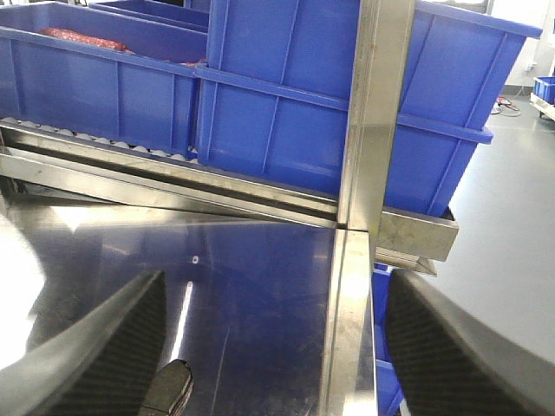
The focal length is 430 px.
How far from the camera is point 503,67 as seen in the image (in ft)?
2.04

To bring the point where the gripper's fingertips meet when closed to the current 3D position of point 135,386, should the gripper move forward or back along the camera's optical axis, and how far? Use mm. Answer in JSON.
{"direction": "back", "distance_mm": 22}

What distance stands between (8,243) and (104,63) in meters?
0.34

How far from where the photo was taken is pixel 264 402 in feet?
1.27

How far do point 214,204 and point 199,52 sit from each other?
1.288 ft

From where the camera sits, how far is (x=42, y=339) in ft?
1.44

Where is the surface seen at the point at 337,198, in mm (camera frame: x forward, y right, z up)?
(717, 103, -7)

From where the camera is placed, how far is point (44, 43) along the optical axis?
2.401ft

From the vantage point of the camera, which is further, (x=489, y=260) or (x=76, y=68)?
(x=489, y=260)

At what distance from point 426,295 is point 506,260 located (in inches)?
86.09

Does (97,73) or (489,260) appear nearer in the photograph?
(97,73)

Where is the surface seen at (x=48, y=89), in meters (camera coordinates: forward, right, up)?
(0.786, -0.415, 0.191)

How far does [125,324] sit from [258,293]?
0.44 meters

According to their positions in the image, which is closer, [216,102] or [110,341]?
[110,341]

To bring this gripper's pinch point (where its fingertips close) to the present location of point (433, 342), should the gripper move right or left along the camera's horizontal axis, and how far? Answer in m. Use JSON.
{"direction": "right", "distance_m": 0.033}

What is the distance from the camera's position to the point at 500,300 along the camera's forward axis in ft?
5.77

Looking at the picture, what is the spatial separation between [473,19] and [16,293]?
0.68m

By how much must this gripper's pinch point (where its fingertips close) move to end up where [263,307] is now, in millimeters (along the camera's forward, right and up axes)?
(381, -16, -103)

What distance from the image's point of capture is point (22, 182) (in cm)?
73.0

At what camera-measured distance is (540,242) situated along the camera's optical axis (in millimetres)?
2173

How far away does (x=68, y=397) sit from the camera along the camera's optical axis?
65mm

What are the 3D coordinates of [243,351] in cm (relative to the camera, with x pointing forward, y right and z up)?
(44.0, -3.4, -16.2)

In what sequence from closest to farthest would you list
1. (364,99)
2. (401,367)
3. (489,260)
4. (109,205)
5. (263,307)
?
(401,367), (263,307), (364,99), (109,205), (489,260)

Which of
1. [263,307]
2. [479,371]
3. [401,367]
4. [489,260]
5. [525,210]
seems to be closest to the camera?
[479,371]

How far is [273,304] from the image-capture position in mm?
505

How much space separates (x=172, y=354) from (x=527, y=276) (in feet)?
6.33

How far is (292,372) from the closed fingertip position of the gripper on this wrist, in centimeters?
33.2
